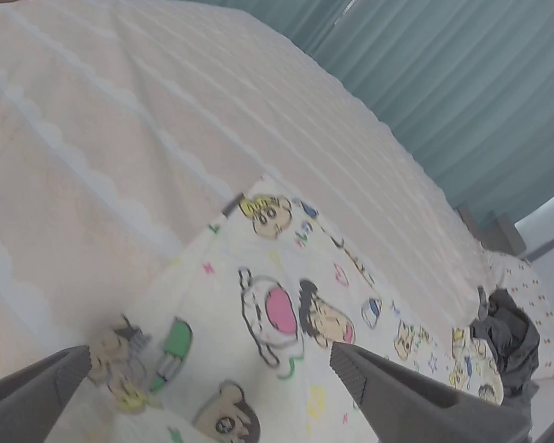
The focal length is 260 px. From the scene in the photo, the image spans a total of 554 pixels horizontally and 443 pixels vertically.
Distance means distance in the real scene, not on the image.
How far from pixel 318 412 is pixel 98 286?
0.151 m

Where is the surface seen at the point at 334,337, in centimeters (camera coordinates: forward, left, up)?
(18.5, -4.5, -8.5)

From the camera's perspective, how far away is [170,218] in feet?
0.500

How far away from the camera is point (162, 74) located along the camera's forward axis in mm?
244

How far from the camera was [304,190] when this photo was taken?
11.31 inches

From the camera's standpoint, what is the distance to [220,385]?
111mm

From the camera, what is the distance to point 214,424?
97 mm

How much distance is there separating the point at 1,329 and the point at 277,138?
0.321 metres

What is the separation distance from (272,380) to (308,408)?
0.035 metres

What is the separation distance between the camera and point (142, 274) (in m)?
0.121

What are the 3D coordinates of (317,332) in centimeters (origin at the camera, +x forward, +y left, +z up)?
(17.7, -3.1, -7.8)

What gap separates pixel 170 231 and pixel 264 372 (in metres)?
0.099

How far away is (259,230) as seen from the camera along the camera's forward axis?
196 millimetres

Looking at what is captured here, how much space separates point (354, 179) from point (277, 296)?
0.305 m

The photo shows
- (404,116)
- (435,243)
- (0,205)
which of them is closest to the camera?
(0,205)

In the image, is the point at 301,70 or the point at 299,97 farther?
the point at 301,70

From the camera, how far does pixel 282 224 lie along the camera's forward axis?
0.710 ft

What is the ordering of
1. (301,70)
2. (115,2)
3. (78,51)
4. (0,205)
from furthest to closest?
(301,70) → (115,2) → (78,51) → (0,205)

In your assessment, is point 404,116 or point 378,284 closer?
point 378,284

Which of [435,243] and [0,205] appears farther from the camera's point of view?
[435,243]

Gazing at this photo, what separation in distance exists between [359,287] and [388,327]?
0.185ft

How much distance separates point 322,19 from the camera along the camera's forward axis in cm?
105.2

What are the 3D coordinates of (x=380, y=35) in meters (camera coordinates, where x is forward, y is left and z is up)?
(1.056, -0.538, 0.859)
